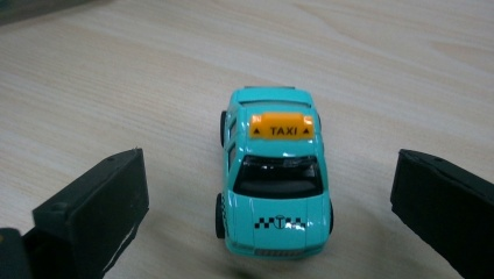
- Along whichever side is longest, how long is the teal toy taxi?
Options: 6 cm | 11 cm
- 6 cm
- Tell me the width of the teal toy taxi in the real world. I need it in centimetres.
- 3 cm.
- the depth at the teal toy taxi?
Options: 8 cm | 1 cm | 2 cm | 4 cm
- 8 cm
